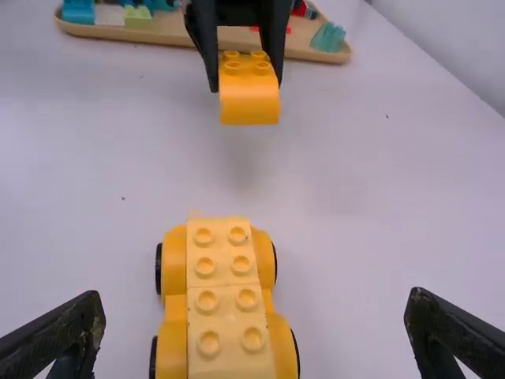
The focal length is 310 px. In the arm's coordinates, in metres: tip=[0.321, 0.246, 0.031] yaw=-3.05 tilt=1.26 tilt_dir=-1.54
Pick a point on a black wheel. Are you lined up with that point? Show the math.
Black wheel: at (158, 248)
Spot straight below the gripper: (242, 343)
Gap right in the picture ~ -0.041 m
Gap up in the picture ~ 0.047 m
Picture right, in the arm's axes = (cos(yaw), sin(yaw)) = (cos(-3.05), sin(-3.05)) = (-0.996, -0.091)
Picture up, in the arm's axes = (-sin(yaw), cos(yaw)) = (0.091, -0.996)
Move = gap right * picture right + gap up * picture up = -0.041 * (-0.996, -0.091) + 0.047 * (0.091, -0.996) = (0.045, -0.043) m
New position = tip + move = (0.321, 0.246) + (0.045, -0.043) = (0.366, 0.203) m
Length of the move = sqrt(0.045**2 + (-0.043)**2) = 0.062 m
Lined up (within 0.02 m)? 0.062 >= 0.02, so no
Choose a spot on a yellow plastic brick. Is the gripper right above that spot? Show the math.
Yellow plastic brick: at (249, 99)
Spot straight below the gripper: (242, 343)
Gap right in the picture ~ -0.005 m, ignoring height (the point only appears right of the landing spot because of the viewpoint)
Gap up in the picture ~ 0.108 m
Picture right, in the arm's axes = (cos(yaw), sin(yaw)) = (cos(-3.05), sin(-3.05)) = (-0.996, -0.091)
Picture up, in the arm's axes = (-sin(yaw), cos(yaw)) = (0.091, -0.996)
Move = gap right * picture right + gap up * picture up = -0.005 * (-0.996, -0.091) + 0.108 * (0.091, -0.996) = (0.015, -0.107) m
New position = tip + move = (0.321, 0.246) + (0.015, -0.107) = (0.336, 0.139) m
Length of the move = sqrt(0.015**2 + (-0.107)**2) = 0.108 m
Lined up (within 0.02 m)? 0.108 >= 0.02, so no
